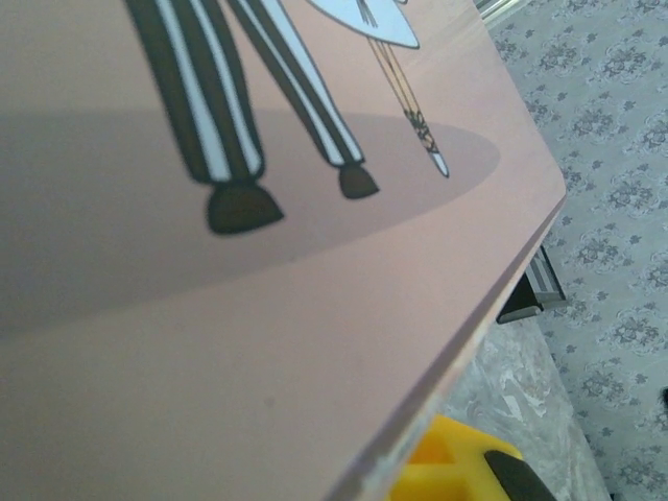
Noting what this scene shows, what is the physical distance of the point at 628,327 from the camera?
0.548 metres

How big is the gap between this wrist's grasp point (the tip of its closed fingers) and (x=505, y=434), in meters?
0.256

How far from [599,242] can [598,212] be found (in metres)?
0.043

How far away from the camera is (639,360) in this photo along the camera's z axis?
54.0cm

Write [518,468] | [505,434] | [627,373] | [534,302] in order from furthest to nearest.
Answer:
1. [627,373]
2. [534,302]
3. [505,434]
4. [518,468]

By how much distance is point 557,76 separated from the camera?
0.607 m

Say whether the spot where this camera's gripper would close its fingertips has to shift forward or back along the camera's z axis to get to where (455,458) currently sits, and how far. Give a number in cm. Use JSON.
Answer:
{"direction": "back", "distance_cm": 3.0}

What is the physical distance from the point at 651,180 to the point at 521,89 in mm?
228

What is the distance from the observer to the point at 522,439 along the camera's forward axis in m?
0.320

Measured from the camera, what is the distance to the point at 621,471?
1.788 ft

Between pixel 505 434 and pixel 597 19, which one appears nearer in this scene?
pixel 505 434

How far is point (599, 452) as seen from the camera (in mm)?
560

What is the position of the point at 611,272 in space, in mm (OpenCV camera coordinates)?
(377, 30, 562)

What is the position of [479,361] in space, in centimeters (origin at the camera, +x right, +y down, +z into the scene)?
(10.7, 8.4, 31.0)

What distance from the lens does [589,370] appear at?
572 mm

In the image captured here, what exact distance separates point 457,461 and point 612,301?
2.022ft

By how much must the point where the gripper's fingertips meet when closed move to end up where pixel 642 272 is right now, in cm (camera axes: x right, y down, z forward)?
(40.5, -0.6, 45.0)

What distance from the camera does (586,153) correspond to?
58.4 cm

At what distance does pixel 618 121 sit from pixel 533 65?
0.152 metres

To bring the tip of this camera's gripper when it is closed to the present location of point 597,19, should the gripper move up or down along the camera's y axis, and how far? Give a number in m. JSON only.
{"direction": "up", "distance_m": 0.366}

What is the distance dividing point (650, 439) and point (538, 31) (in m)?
0.600

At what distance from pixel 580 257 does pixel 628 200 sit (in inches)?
3.79

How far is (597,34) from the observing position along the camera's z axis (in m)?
0.579

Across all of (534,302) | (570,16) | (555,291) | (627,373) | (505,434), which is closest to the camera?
(505,434)

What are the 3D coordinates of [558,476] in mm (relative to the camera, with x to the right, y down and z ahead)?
(193, 198, 356)

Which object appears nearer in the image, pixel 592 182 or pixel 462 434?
pixel 462 434
